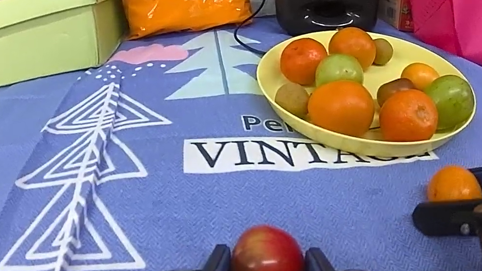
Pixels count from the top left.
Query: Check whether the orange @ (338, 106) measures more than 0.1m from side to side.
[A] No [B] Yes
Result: [A] No
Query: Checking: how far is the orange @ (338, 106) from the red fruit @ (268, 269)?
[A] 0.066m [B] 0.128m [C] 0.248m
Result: [B] 0.128m
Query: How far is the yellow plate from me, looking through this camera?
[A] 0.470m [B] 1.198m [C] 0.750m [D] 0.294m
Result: [D] 0.294m
